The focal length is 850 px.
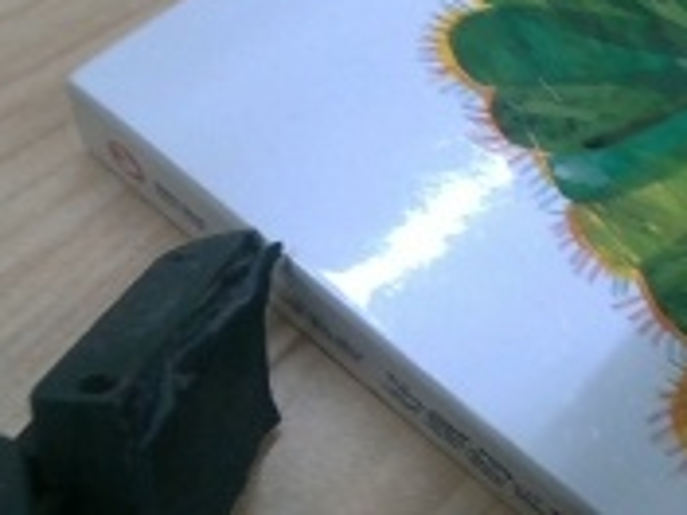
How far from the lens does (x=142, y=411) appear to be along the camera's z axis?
0.065 metres

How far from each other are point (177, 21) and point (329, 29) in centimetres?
1.8

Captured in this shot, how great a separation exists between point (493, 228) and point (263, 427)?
0.121 feet

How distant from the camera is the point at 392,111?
0.321ft

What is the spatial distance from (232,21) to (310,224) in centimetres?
2.9

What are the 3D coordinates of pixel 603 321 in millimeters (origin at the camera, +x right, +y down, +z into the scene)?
(28, 7, 88)

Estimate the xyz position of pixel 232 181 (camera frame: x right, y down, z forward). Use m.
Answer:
(-0.011, -0.008, 0.092)

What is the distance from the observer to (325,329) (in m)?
0.094

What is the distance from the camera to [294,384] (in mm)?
111

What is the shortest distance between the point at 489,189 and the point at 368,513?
4.2 cm

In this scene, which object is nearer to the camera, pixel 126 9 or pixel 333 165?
pixel 333 165

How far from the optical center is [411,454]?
4.26 inches

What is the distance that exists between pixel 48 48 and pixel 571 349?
0.296 ft

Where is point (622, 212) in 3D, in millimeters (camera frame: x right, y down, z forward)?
(33, -5, 95)

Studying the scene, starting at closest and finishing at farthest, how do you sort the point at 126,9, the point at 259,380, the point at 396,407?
the point at 259,380, the point at 396,407, the point at 126,9

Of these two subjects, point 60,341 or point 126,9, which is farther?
point 126,9

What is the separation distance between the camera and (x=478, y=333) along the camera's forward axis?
3.40 inches

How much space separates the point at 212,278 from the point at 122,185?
0.156 feet

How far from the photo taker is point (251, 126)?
0.095 metres

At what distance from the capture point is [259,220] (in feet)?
0.296

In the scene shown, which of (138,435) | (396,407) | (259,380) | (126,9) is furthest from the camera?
(126,9)

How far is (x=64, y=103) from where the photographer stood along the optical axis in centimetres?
12.6

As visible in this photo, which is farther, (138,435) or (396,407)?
(396,407)
